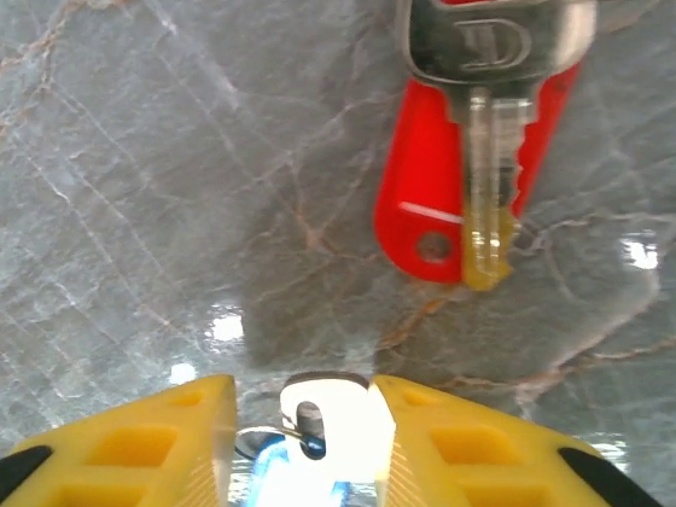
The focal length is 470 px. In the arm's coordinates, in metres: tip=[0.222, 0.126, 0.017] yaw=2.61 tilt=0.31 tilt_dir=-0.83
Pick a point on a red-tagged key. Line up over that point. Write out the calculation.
Red-tagged key: pixel (472, 151)
Going straight down, the gripper lands at: (310, 380)
Gap right in the picture ≈ 0.025 m
Gap up in the picture ≈ 0.051 m
Picture right, in the arm's axes = (cos(yaw), sin(yaw)) = (cos(2.61), sin(2.61)) = (-0.862, 0.507)
Picture up, in the arm's axes = (-sin(yaw), cos(yaw)) = (-0.507, -0.862)
Move = gap right × picture right + gap up × picture up = 0.025 × (-0.862, 0.507) + 0.051 × (-0.507, -0.862) = (-0.047, -0.031) m
New position = tip + move = (0.222, 0.126) + (-0.047, -0.031) = (0.175, 0.095) m
Length of the move = √((-0.047)² + (-0.031)²) = 0.056 m
Already lined up (within 0.02 m)? 0.056 ≥ 0.02, so no
